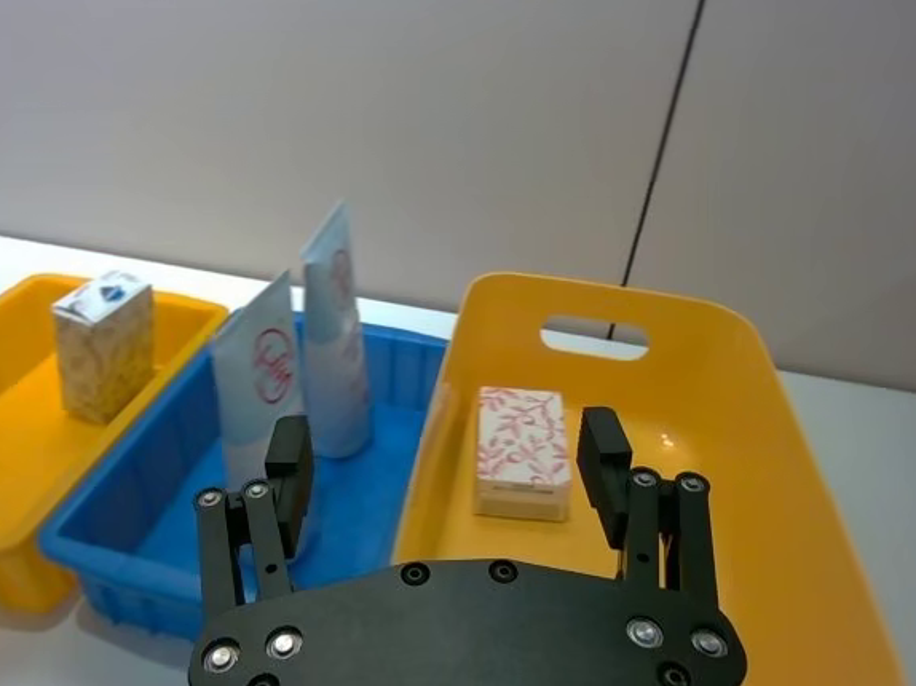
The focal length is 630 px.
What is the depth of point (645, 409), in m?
0.51
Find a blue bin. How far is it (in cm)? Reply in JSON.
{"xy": [123, 532], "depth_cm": 36.7}
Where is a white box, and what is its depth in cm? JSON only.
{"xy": [106, 319], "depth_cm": 41.5}
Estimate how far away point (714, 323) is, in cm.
45.5
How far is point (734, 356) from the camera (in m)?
0.45
